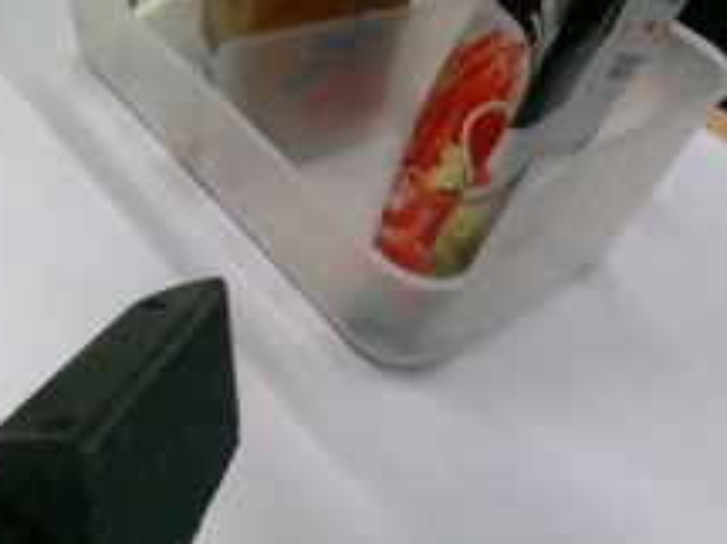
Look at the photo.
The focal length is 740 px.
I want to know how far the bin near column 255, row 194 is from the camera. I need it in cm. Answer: ~24.3 centimeters.
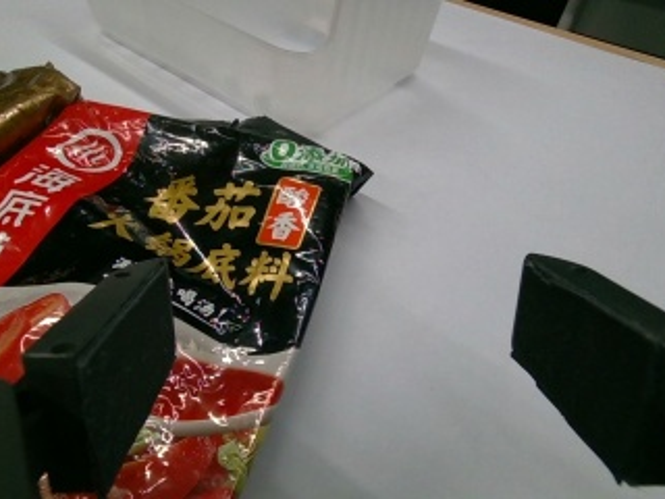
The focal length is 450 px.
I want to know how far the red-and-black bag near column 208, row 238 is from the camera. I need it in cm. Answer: ~16.9 centimeters.
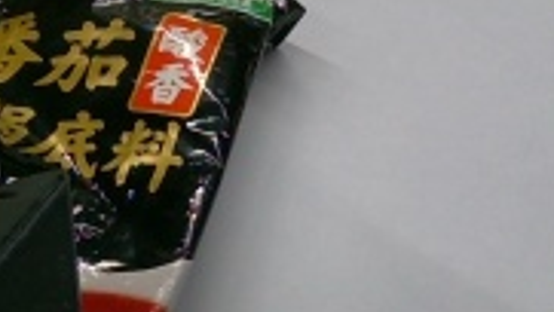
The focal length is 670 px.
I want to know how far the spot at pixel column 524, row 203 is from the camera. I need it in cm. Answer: ~18.8 centimeters.
